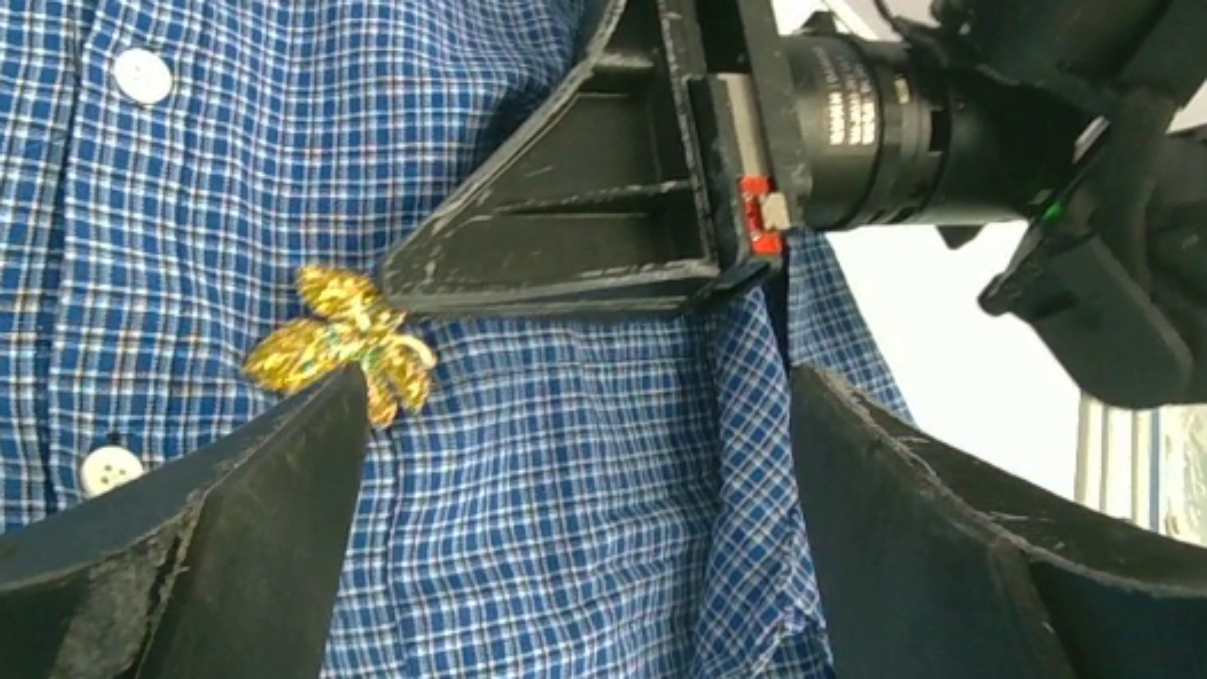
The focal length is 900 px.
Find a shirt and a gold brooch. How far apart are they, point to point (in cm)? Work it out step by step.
Shirt: at (574, 634), depth ≈ 23.8 cm
Gold brooch: at (356, 329), depth ≈ 22.2 cm
Difference in the image plane ≈ 9.8 cm
Depth difference = 23.8 - 22.2 = 1.6 cm
Total distance = √(difference in the image plane² + depth difference²) = √(9.8² + 1.6²) = 9.9 cm
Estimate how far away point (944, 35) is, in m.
0.26
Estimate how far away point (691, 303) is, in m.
0.26
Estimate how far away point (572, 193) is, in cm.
23.8
